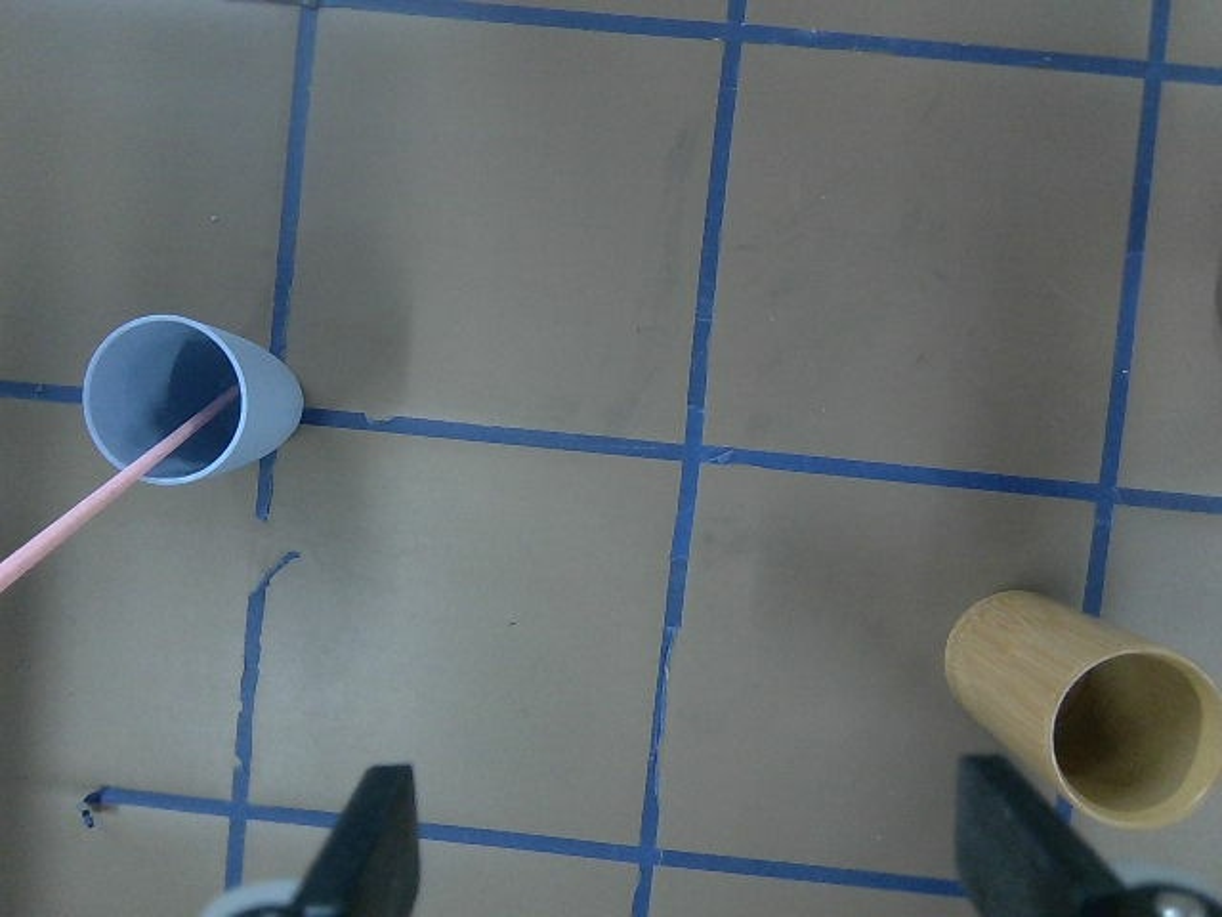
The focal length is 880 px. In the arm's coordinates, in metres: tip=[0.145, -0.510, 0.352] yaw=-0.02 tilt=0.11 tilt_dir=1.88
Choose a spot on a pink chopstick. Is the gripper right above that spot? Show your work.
Pink chopstick: pixel (69, 524)
Where the gripper would land: (660, 565)
Offset right in the picture ≈ -0.253 m
Offset up in the picture ≈ 0.037 m
Picture right, in the arm's axes = (cos(yaw), sin(yaw)) = (cos(-0.02), sin(-0.02)) = (1.000, -0.020)
Picture up, in the arm's axes = (-sin(yaw), cos(yaw)) = (0.020, 1.000)
Move = offset right * picture right + offset up * picture up = -0.253 * (1.000, -0.020) + 0.037 * (0.020, 1.000) = (-0.252, 0.042) m
New position = tip + move = (0.145, -0.510) + (-0.252, 0.042) = (-0.107, -0.468) m
Length of the move = sqrt((-0.252)^2 + 0.042^2) = 0.255 m
Lined up (within 0.02 m)? 0.255 >= 0.02, so no
